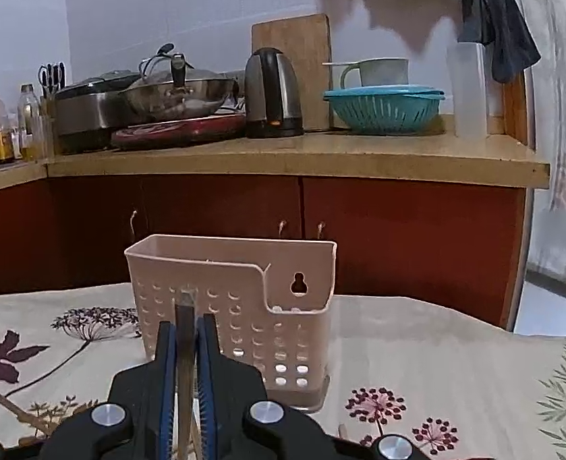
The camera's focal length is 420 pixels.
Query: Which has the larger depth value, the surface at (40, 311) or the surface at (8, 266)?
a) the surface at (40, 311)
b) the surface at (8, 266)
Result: b
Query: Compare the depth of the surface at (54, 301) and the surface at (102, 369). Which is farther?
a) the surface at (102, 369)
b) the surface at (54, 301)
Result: b
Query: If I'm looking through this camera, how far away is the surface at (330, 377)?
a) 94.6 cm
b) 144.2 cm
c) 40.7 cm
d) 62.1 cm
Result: c
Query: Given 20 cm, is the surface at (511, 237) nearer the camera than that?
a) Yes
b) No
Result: b
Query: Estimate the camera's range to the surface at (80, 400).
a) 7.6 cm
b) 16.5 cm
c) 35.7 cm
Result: c
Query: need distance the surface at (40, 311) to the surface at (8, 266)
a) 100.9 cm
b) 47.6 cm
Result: b
